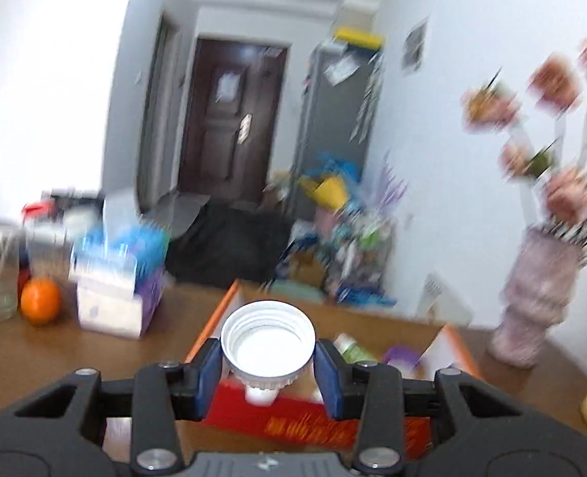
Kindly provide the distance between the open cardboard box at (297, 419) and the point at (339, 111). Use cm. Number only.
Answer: 292
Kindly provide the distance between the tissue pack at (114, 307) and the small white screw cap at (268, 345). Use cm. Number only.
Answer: 40
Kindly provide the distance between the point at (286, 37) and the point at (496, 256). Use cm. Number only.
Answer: 413
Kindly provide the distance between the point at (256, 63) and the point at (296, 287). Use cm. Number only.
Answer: 331
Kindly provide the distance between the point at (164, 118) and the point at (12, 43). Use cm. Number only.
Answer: 194
